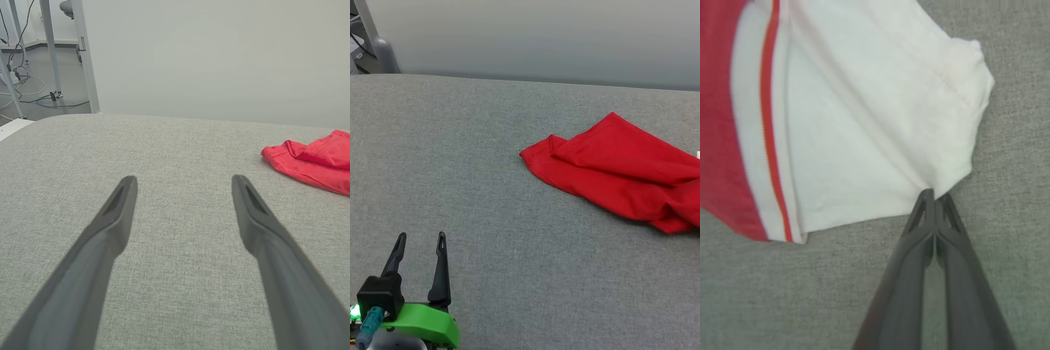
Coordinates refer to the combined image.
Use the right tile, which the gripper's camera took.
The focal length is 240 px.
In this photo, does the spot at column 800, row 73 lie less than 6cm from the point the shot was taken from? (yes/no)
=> No.
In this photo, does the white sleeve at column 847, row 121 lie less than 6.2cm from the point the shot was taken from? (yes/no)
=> No.
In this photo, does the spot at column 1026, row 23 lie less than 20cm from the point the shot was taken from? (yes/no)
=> Yes.
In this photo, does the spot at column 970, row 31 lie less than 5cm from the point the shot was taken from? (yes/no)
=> No.
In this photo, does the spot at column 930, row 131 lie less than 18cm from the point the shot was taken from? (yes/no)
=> Yes.
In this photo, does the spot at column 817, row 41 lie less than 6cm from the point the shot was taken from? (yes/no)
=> No.
